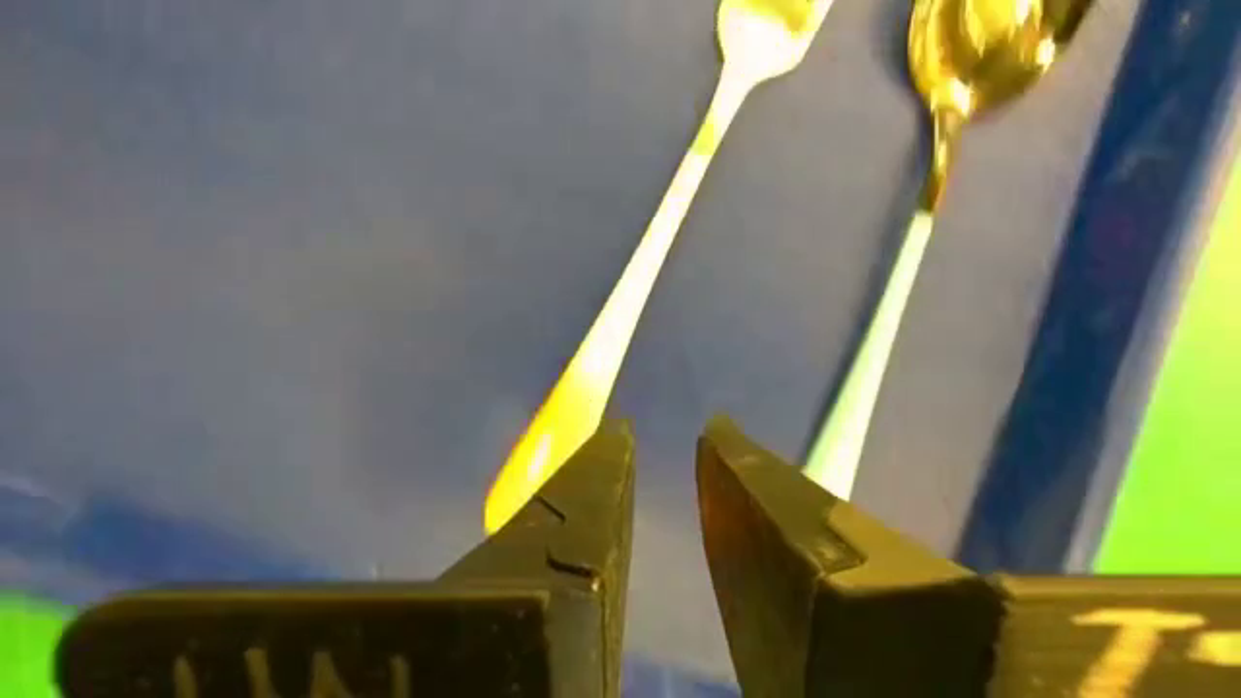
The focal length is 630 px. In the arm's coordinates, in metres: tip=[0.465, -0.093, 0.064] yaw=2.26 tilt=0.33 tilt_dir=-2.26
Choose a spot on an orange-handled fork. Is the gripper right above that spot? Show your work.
Orange-handled fork: at (640, 253)
Spot straight below the gripper: (671, 409)
Error right in the picture ~ -0.009 m
Error up in the picture ~ 0.042 m
Picture right, in the arm's axes = (cos(yaw), sin(yaw)) = (cos(2.26), sin(2.26)) = (-0.636, 0.772)
Picture up, in the arm's axes = (-sin(yaw), cos(yaw)) = (-0.772, -0.636)
Move = error right * picture right + error up * picture up = -0.009 * (-0.636, 0.772) + 0.042 * (-0.772, -0.636) = (-0.027, -0.034) m
New position = tip + move = (0.465, -0.093) + (-0.027, -0.034) = (0.438, -0.127) m
Distance to move = sqrt((-0.027)**2 + (-0.034)**2) = 0.043 m
Lined up (within 0.02 m)? 0.043 >= 0.02, so no
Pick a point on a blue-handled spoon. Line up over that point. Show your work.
Blue-handled spoon: at (912, 253)
Spot straight below the gripper: (671, 409)
Error right in the picture ~ 0.063 m
Error up in the picture ~ 0.042 m
Picture right, in the arm's axes = (cos(yaw), sin(yaw)) = (cos(2.26), sin(2.26)) = (-0.636, 0.772)
Picture up, in the arm's axes = (-sin(yaw), cos(yaw)) = (-0.772, -0.636)
Move = error right * picture right + error up * picture up = 0.063 * (-0.636, 0.772) + 0.042 * (-0.772, -0.636) = (-0.072, 0.022) m
New position = tip + move = (0.465, -0.093) + (-0.072, 0.022) = (0.393, -0.071) m
Distance to move = sqrt((-0.072)**2 + 0.022**2) = 0.075 m
Lined up before the move (within 0.02 m)? 0.075 >= 0.02, so no
